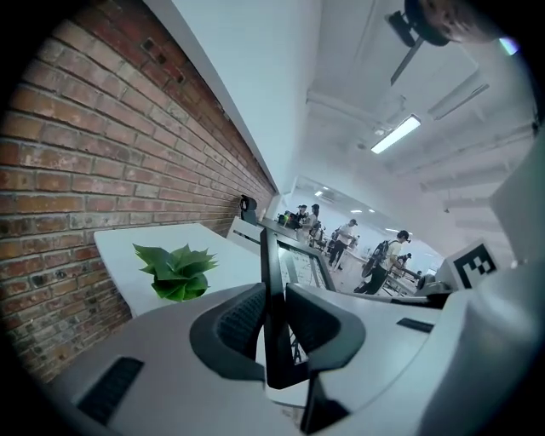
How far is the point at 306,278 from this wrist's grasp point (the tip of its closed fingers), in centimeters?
4.0

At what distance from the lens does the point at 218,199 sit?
0.98 metres

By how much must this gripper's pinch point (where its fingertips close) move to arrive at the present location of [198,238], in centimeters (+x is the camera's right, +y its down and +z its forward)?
(-39.9, 4.0, 50.0)

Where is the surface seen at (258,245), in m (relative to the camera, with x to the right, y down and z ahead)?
(-0.130, 0.209, 1.031)

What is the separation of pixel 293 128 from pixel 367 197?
2580 millimetres

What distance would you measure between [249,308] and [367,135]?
303.8cm

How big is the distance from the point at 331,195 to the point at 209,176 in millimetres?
4217

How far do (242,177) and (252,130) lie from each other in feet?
1.72

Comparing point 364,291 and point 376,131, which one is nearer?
point 376,131

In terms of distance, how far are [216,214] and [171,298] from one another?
0.96 metres

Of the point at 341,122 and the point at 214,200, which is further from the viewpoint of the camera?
the point at 341,122

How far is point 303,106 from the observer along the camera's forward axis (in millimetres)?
1573

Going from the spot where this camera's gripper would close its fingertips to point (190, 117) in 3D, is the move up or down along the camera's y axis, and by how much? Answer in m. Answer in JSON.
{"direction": "up", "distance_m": 0.519}

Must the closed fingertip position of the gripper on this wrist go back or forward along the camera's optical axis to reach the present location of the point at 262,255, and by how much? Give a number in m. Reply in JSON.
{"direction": "forward", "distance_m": 0.019}

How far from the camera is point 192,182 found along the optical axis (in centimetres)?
64.5

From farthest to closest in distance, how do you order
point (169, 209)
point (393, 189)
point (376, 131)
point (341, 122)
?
point (393, 189), point (341, 122), point (376, 131), point (169, 209)

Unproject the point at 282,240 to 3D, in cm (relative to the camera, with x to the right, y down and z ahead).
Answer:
(0.9, 2.4, 14.7)

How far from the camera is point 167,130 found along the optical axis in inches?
14.53

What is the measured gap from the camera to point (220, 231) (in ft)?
4.05

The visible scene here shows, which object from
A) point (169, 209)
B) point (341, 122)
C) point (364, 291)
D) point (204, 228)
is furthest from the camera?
point (364, 291)

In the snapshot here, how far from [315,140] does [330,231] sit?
3.00m

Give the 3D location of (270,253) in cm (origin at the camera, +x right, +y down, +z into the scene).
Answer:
(-0.4, 3.4, 12.8)

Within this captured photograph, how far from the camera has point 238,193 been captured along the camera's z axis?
1.27 m

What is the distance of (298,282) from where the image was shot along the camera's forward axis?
0.13 meters

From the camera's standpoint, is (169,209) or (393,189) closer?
(169,209)

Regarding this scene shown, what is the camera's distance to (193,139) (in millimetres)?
517

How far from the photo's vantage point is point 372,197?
2.86 m
